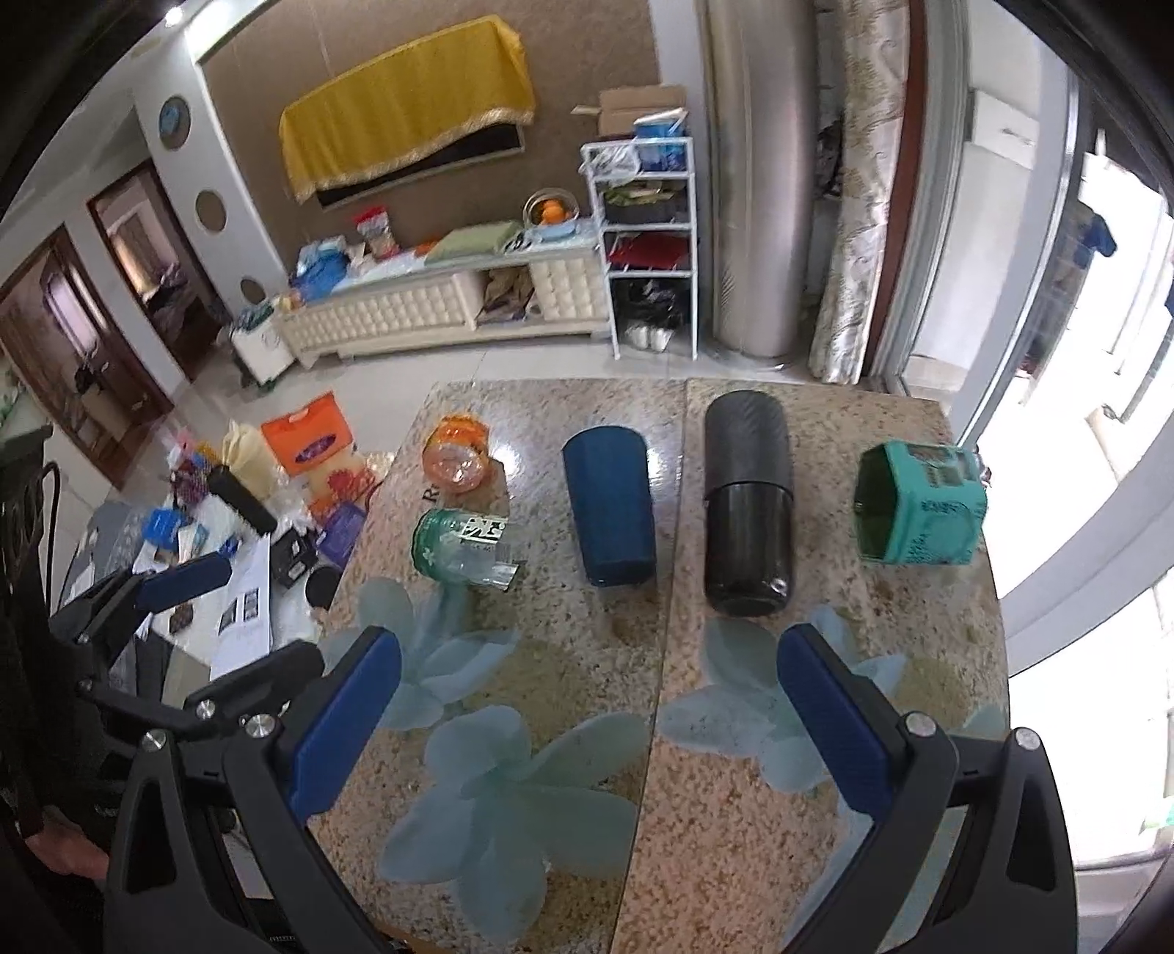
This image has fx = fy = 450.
Before I do anything, I need to know how wide the dark blue cup seen at (610, 507) is. (Unit: cm) Digits only.

6.6

What's the overall length of the dark blue cup seen at (610, 507) in cm? Digits only.

13.2

If you stretched a string from the orange plastic cup seen at (456, 457) straight to the teal hexagonal tin seen at (921, 503), how long would it be in cm? Digits only.

41.2

How far is the black tumbler seen at (749, 514) from the dark blue cup seen at (610, 507) in cm? Digits only.

10.7

